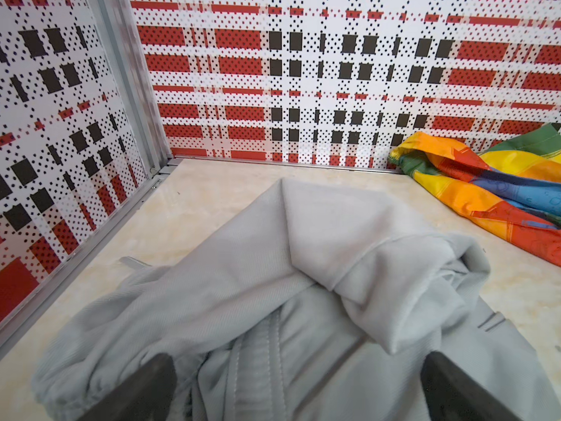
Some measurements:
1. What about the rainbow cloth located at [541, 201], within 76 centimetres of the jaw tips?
Yep.
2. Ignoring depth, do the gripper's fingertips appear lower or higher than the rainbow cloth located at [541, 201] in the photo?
Lower.
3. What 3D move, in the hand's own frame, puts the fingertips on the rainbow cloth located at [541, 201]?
Right: 32.6 centimetres; down: 4.3 centimetres; forward: 24.8 centimetres.
